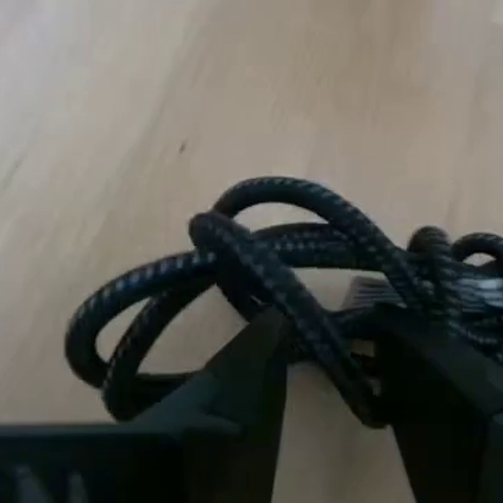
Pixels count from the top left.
> Should you shift left or right to be lined up with the black coil at column 243, row 260?
left
> I'm the arm. In my wrist camera, how far is the black coil at column 243, row 260 above or below where I'm pointing?
up by 2.4 cm
